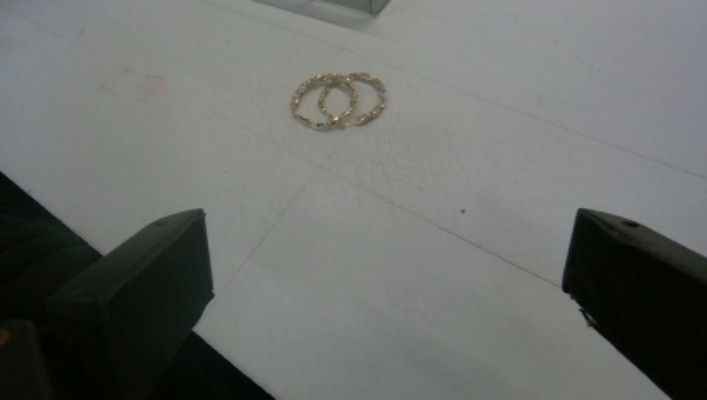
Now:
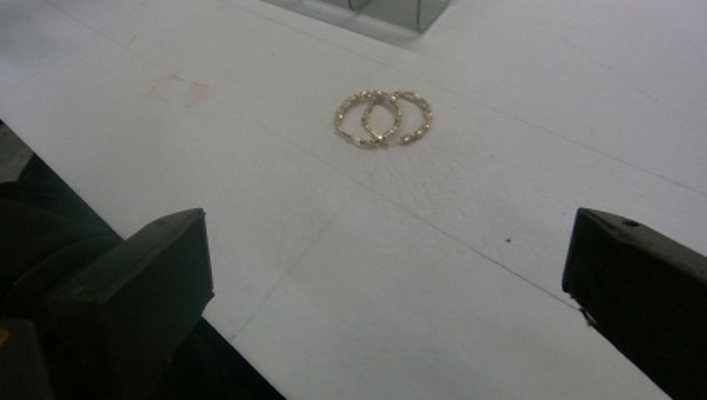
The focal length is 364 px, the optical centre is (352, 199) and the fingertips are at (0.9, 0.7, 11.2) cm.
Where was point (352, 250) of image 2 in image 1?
[312, 231]
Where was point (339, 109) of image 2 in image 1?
[295, 93]
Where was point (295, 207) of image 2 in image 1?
[255, 192]
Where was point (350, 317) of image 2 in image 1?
[313, 296]
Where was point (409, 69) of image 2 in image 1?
[364, 51]
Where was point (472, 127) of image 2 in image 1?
[426, 104]
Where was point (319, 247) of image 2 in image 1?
[279, 230]
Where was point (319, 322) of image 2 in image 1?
[282, 303]
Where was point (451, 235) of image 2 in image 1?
[408, 210]
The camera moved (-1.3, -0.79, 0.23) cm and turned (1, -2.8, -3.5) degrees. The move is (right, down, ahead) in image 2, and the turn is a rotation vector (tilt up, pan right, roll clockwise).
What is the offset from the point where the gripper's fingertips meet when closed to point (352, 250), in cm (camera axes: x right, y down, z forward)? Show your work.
Match in image 1: (312, 231)
Lens distortion: small
Without the rotation = (312, 231) rotated by (-1, 2.8, 3.5) degrees = (328, 235)
Shift in x = 328 - 352 = -24 px
Pixels from centre = 328 - 352 = -24 px
Depth = (focal length * move right - pixels from centre * move ahead) / shift = (364 * (-1.3) - (-24) * 0.23) / (-24) = (-473.2 - (-5.52)) / (-24) = -467.68 / (-24) = 19.5 cm
Right of the camera = (x - centre x) * depth / focal length = (352 - 352) * 19.5 / 364 = 0.0 cm
Down from the camera = (y - centre y) * depth / focal length = (250 - 199) * 19.5 / 364 = 2.7 cm
From the fingertips = (right, down, depth) - fingertips = (0.0, 2.7, 19.5) - (0.9, 0.7, 11.2) = (-0.9, 2.0, 8.3) cm
Between the fingers? no
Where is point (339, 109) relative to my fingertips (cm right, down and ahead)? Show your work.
Match in image 1: (295, 93)
Lens distortion: small
Without the rotation = (295, 93) rotated by (-1, 2.8, 3.5) degrees = (320, 98)
Shift in x = 320 - 339 = -19 px
Pixels from centre = 320 - 352 = -32 px
Depth = (focal length * move right - pixels from centre * move ahead) / shift = (364 * (-1.3) - (-32) * 0.23) / (-19) = (-473.2 - (-7.36)) / (-19) = -465.84 / (-19) = 24.5 cm
Right of the camera = (x - centre x) * depth / focal length = (339 - 352) * 24.5 / 364 = -0.9 cm
Down from the camera = (y - centre y) * depth / focal length = (109 - 199) * 24.5 / 364 = -6.1 cm
From the fingertips = (right, down, depth) - fingertips = (-0.9, -6.1, 24.5) - (0.9, 0.7, 11.2) = (-1.8, -6.8, 13.3) cm
Between the fingers? no
